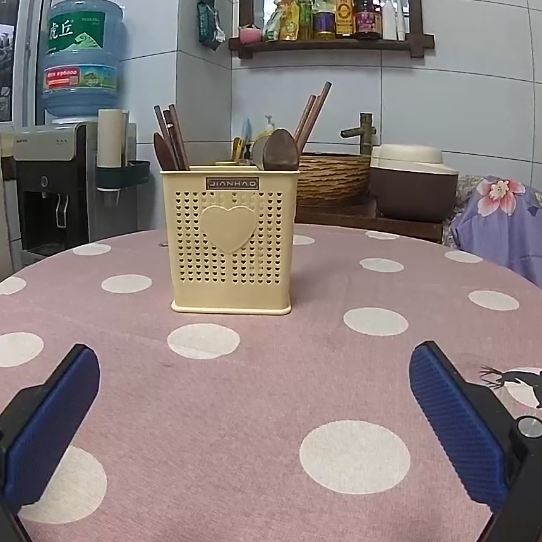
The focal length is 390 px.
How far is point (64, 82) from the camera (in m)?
1.006
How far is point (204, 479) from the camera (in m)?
0.194
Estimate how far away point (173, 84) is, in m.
1.144
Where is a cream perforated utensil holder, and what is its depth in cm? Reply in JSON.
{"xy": [230, 219], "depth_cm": 39.4}
